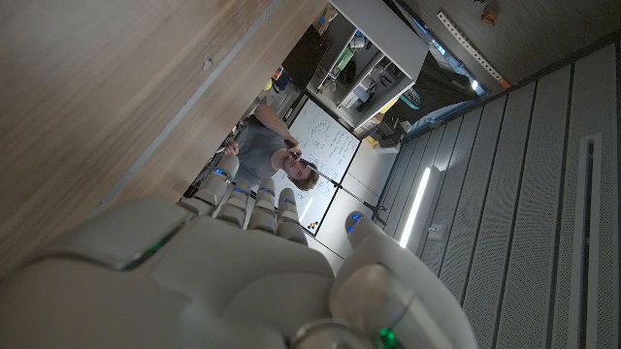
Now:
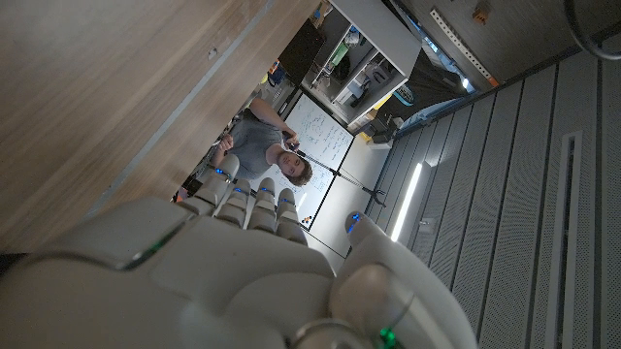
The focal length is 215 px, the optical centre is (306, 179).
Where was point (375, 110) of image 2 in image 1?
[382, 113]
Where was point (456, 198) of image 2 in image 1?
[467, 203]
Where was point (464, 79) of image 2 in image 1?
[473, 82]
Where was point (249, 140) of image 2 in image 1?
[255, 145]
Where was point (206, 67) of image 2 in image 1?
[201, 78]
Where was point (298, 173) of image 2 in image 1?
[305, 175]
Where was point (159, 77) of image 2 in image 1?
[148, 90]
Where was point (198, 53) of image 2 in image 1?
[191, 65]
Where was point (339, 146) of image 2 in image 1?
[345, 151]
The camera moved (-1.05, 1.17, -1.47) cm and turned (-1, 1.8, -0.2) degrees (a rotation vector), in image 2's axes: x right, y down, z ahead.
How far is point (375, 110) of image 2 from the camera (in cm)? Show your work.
Match in image 1: (382, 113)
Lens distortion: small
Without the rotation = (382, 113) rotated by (1, -1.8, 0.2) degrees = (375, 110)
Shift in x = 375 − 375 = 0 px, too small to triangulate
Depth by eye ≈ 247.0 cm
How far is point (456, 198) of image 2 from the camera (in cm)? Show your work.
Match in image 1: (467, 203)
Lens distortion: small
Without the rotation = (467, 203) rotated by (1, -1.8, 0.2) degrees = (456, 199)
Shift in y = 199 − 198 = 1 px, too small to triangulate
Depth by eye ≈ 180.6 cm
